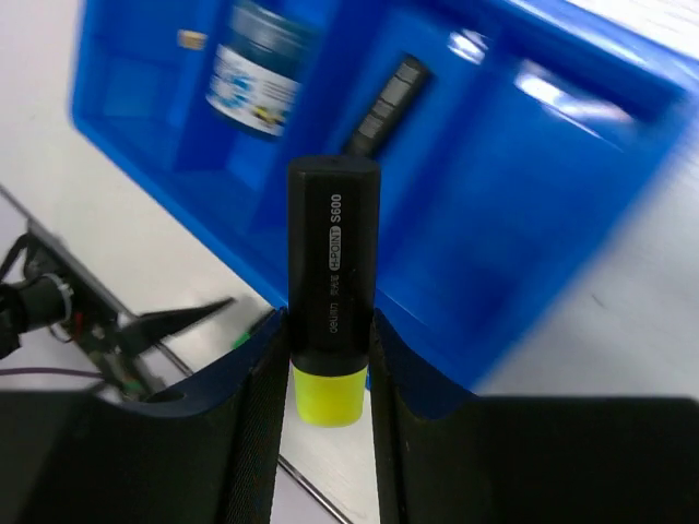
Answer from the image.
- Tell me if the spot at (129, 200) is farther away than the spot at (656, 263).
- Yes
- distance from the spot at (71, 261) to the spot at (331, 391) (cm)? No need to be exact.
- 53cm
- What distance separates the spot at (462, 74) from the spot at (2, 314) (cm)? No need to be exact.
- 51cm
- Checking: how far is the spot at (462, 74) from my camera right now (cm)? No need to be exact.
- 25cm
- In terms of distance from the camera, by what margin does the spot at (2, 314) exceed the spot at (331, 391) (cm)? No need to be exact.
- 31cm
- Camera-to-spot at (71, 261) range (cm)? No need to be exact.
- 54cm
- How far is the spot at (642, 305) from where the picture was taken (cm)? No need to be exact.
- 24cm
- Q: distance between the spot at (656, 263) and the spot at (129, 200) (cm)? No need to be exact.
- 46cm
